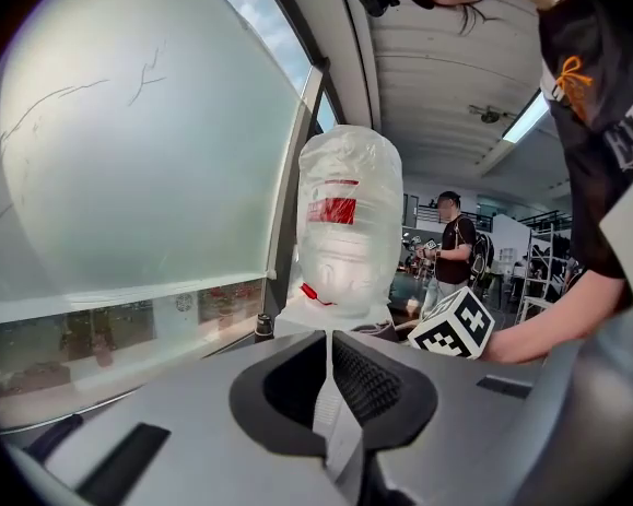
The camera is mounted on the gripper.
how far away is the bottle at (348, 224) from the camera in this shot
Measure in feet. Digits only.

1.1

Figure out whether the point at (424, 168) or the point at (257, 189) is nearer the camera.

point at (257, 189)

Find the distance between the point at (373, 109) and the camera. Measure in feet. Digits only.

4.9

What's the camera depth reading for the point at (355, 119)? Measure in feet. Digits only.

5.4

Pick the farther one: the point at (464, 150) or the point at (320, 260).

point at (464, 150)

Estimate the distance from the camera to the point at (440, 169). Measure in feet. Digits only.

7.5

